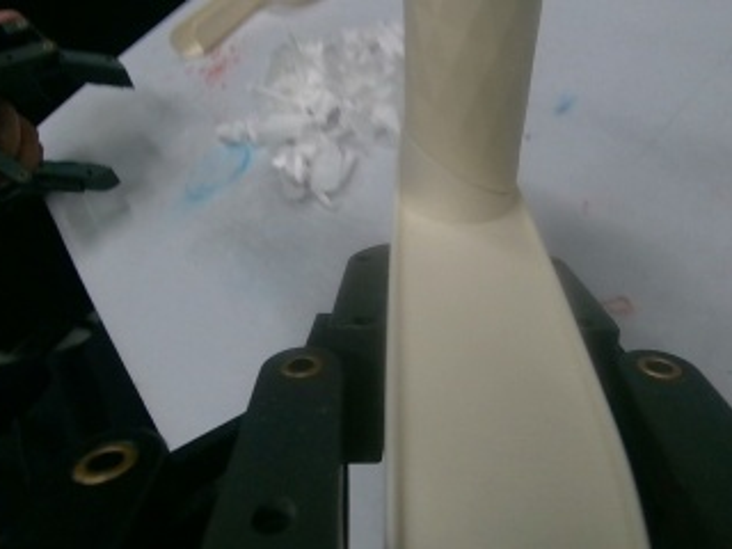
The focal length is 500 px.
camera to the spot at pixel 703,394 longer than camera to the spot at pixel 362,518?
A) Yes
B) No

B

Say how far the spot at pixel 550,161 is from the spot at pixel 682,355.
A) 15 centimeters
B) 4 centimeters
C) 7 centimeters
D) 10 centimeters

D

The spot at pixel 282,72 — depth?
A) 9 centimeters
B) 4 centimeters
C) 34 centimeters
D) 17 centimeters

C

Could you estimate how far the spot at pixel 399,463 is from the camera?
A) 14 centimeters
B) 6 centimeters
C) 29 centimeters
D) 63 centimeters

B

depth of the spot at pixel 682,355
A) 43 centimeters
B) 14 centimeters
C) 25 centimeters

B

Next, the distance between the spot at pixel 362,518 and the spot at pixel 449,321.
A) 11 centimeters
B) 8 centimeters

A

what's the real distance the spot at pixel 703,394 to the spot at pixel 399,463
A) 4 centimeters
B) 3 centimeters

A

Along the viewing direction, how far away is the spot at pixel 449,321?
A) 8 centimeters
B) 16 centimeters

A

